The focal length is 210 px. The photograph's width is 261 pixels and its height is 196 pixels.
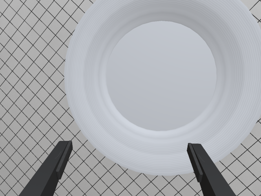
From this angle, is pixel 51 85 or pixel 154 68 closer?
pixel 154 68

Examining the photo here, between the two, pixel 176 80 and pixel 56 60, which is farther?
pixel 56 60

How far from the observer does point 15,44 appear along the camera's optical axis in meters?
0.252

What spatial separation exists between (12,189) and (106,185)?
12.4 centimetres

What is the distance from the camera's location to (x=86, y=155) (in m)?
0.243

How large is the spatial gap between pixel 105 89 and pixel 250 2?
0.549 feet

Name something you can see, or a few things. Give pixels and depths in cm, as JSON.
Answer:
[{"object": "plate", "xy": [164, 80], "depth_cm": 21.9}]

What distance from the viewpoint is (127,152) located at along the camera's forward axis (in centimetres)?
22.1

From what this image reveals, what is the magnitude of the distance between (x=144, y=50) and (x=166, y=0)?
52mm

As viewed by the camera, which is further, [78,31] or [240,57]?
[78,31]

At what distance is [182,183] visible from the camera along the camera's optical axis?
22.5 centimetres

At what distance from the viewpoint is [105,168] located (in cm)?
24.0

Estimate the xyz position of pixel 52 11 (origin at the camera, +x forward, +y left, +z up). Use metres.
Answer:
(0.241, 0.090, 0.099)

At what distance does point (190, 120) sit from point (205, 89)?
0.035 m

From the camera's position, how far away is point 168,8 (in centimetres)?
20.9

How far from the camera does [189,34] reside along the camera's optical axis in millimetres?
212

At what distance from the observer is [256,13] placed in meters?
0.203

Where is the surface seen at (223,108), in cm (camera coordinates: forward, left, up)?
(20.5, -9.1, -1.1)
